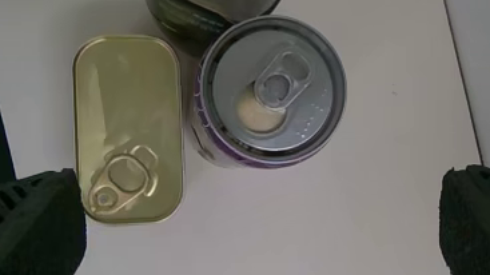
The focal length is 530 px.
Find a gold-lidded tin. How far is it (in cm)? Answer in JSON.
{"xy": [128, 110], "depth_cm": 28.0}
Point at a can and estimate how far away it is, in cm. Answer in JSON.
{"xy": [270, 82], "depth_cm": 19.3}
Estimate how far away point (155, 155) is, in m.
0.283
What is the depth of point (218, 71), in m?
0.190
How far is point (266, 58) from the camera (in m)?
0.193
